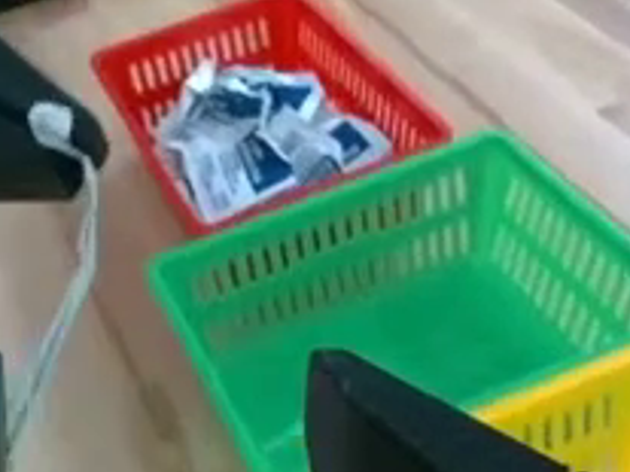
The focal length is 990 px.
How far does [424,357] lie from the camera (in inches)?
15.90

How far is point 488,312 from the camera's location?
41.8 centimetres

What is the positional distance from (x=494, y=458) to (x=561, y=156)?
41.9 centimetres

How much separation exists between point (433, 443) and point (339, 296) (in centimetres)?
33.3

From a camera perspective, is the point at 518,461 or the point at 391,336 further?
the point at 391,336

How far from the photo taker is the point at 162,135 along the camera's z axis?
45.8cm

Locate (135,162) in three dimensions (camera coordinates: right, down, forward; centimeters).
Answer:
(-9.3, -3.8, 51.1)

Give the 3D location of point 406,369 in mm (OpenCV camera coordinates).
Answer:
(33, 52, 400)

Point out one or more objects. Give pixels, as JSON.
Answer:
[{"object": "thin strip", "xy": [65, 315]}]

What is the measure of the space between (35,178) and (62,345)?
0.307 metres

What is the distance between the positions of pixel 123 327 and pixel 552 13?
300 millimetres

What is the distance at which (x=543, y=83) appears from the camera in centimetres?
53.1

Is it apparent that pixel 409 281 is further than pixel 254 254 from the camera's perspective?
Yes

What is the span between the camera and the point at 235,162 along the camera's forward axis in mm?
421

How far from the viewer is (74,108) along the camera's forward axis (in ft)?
0.413

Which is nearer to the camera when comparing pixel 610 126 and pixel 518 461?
pixel 518 461

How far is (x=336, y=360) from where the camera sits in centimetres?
10.5

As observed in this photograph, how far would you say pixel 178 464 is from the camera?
37.4cm
